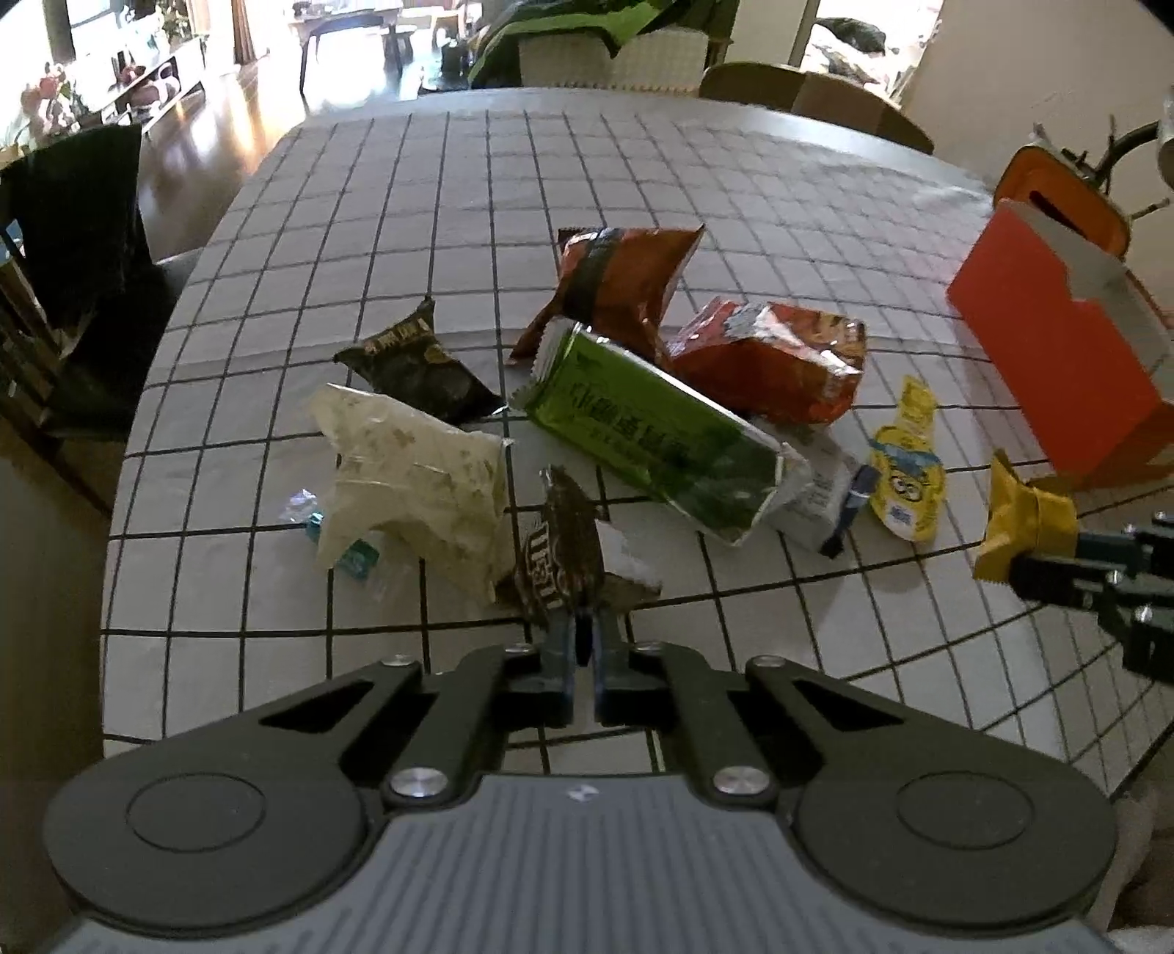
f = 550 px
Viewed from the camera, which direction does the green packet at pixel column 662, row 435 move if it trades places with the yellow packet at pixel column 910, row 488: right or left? right
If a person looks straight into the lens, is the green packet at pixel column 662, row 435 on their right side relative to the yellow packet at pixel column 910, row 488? yes
